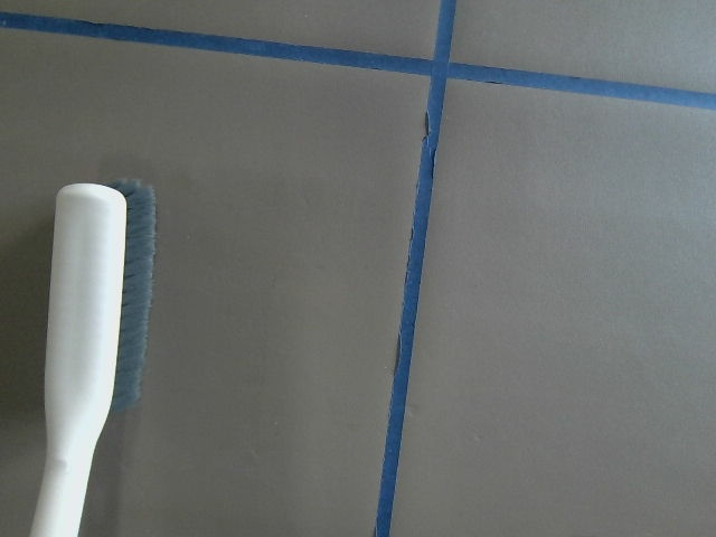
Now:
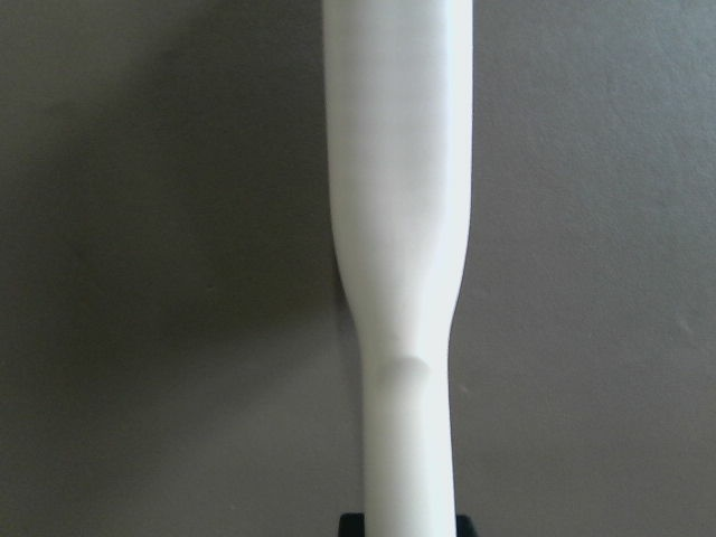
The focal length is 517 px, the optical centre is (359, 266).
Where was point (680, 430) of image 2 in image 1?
[249, 514]
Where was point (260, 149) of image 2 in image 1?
[30, 313]
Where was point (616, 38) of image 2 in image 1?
[238, 289]
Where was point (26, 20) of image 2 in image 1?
out of view
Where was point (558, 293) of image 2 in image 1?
[188, 424]
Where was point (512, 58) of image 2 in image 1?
[179, 290]
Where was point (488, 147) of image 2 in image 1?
[159, 335]
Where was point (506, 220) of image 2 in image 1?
[163, 378]
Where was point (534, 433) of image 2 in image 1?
[164, 501]
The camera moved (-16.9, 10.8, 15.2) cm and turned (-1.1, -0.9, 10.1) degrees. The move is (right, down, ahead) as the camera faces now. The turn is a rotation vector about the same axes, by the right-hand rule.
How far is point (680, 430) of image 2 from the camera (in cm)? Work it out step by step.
Same point in image 1: (249, 514)
Lens distortion: small
Without the rotation = (249, 514) rotated by (1.1, 0.9, -10.1) degrees = (302, 516)
Disparity in x = 302 - 680 = -378 px
Pixels from centre = 302 - 359 = -57 px
Depth = (focal length * move right - pixels from centre * move ahead) / disparity = (517 * (-16.9) - (-57) * 15.2) / (-378) = (-8737.3 - (-866.4)) / (-378) = -7870.9 / (-378) = 20.8 cm
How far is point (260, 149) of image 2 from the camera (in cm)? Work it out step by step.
Same point in image 1: (30, 313)
Lens distortion: small
Without the rotation = (30, 313) rotated by (1.1, 0.9, -10.1) degrees = (54, 358)
Disparity in y = 358 - 149 = 209 px
Pixels from centre = 358 - 266 = 92 px
Depth = (focal length * move down - pixels from centre * move ahead) / disparity = (517 * 10.8 - 92 * 15.2) / 209 = (5583.6 - 1398.4) / 209 = 4185.2 / 209 = 20.0 cm
